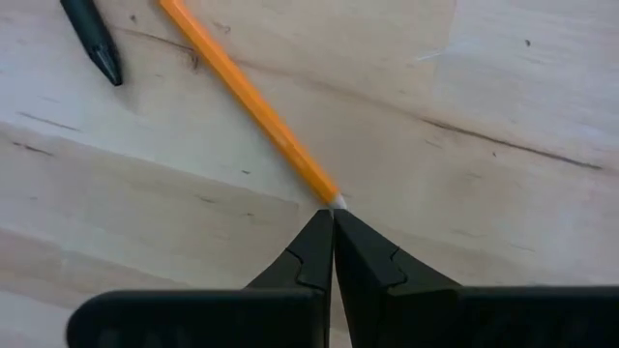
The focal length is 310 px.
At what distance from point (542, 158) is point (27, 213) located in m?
0.199

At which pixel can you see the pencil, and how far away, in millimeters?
(250,100), 113 millimeters

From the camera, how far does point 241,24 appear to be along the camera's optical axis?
0.367 feet

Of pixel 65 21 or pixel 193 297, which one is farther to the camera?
pixel 65 21

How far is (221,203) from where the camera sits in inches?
4.75

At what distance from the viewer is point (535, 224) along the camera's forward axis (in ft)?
0.362

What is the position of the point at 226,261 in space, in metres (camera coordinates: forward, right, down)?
(0.123, -0.031, 0.035)

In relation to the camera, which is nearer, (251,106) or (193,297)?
(193,297)

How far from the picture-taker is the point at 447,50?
0.106m

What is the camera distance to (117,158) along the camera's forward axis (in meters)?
0.123

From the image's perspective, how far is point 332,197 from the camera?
11.4cm

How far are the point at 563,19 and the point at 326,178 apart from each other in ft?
0.306

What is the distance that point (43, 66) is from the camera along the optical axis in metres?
0.121

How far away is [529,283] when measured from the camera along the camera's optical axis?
11.3 centimetres

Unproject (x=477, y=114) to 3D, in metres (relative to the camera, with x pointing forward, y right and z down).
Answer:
(0.108, 0.058, -0.020)

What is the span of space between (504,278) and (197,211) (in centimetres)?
11.7

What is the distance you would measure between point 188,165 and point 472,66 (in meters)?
0.107
